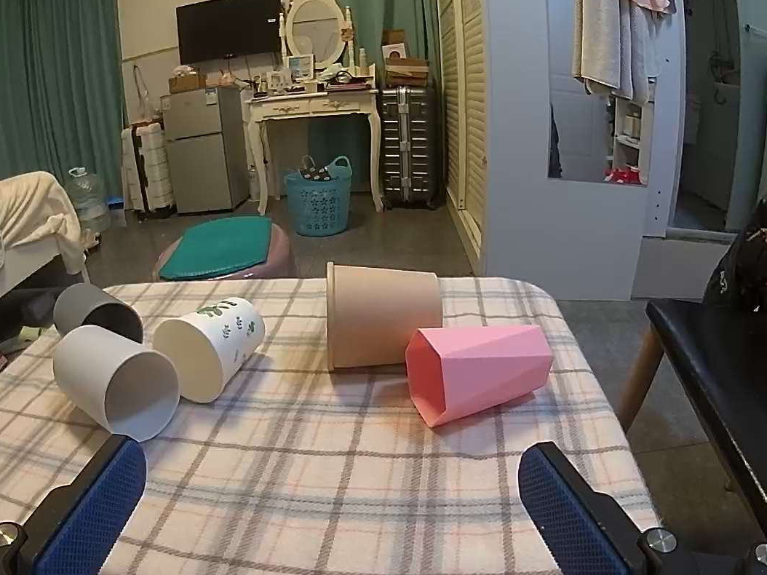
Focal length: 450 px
> Any idea how wide the white cup at [211, 342] is? Use a full sentence.
The estimated width of the white cup at [211, 342] is 5.6 centimeters.
> the plain cup at [377, 309] how wide
Tell me briefly.
The plain cup at [377, 309] has a width of 8.6 centimeters.
> What is the true 3D distance from the white cup at [211, 342] to the plain cup at [377, 309]? Use a full sentence.
The direct distance between the white cup at [211, 342] and the plain cup at [377, 309] works out to 12.3 centimeters.
> I'd like the distance from the camera to the plain cup at [377, 309]. Use a full sentence.
The camera sees the plain cup at [377, 309] at a depth of 32.9 centimeters.
